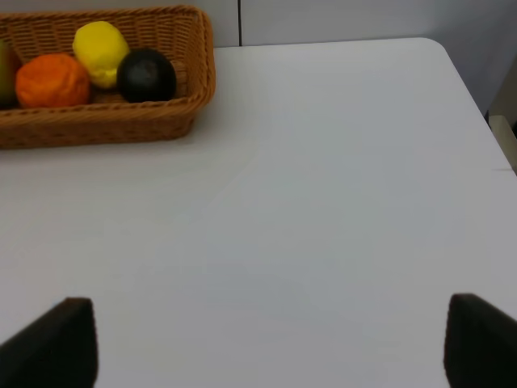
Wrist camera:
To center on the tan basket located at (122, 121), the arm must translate left.
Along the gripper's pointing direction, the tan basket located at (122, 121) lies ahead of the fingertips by 382 millimeters.
